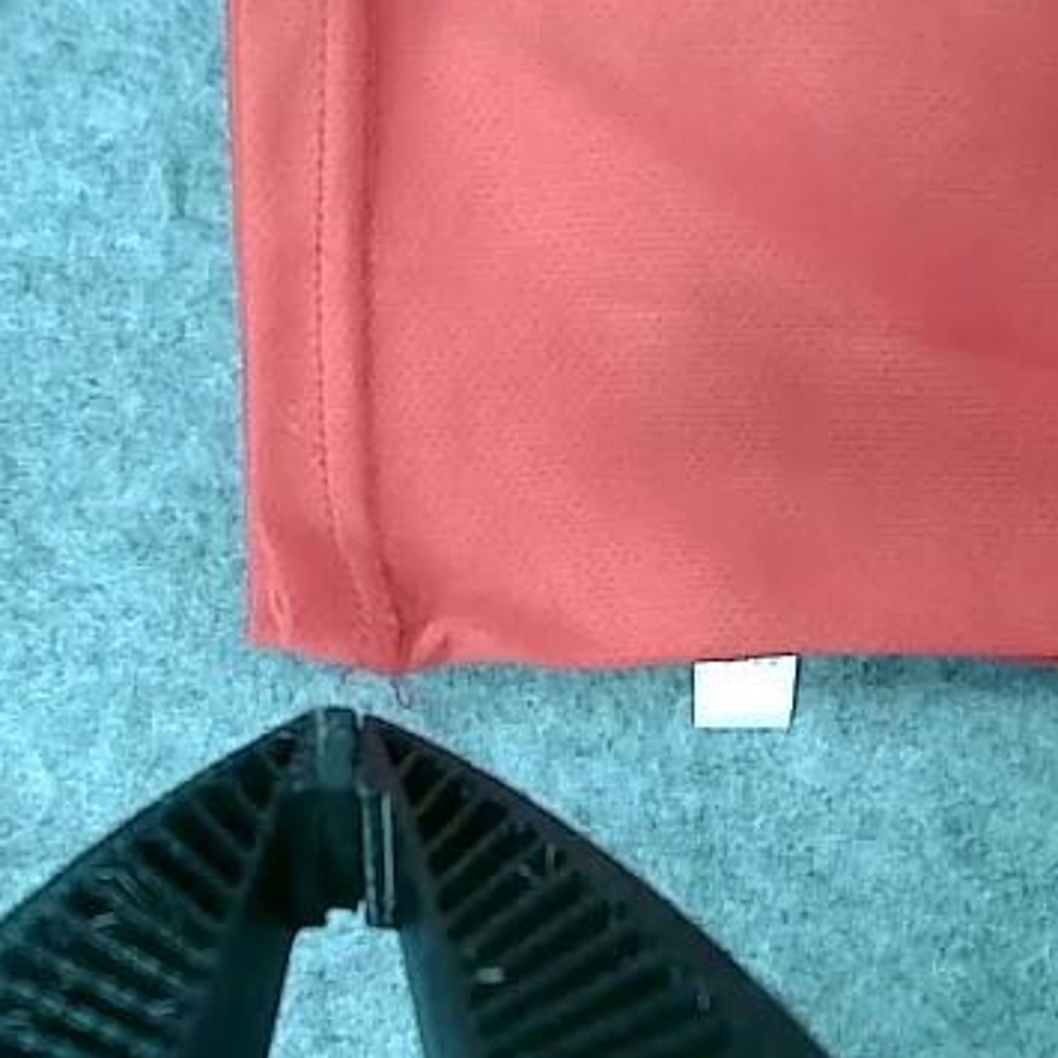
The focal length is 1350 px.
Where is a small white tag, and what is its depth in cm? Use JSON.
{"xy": [746, 692], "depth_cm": 20.5}
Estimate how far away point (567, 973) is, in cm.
9.3
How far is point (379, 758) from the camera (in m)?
0.128
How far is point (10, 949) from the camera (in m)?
0.095
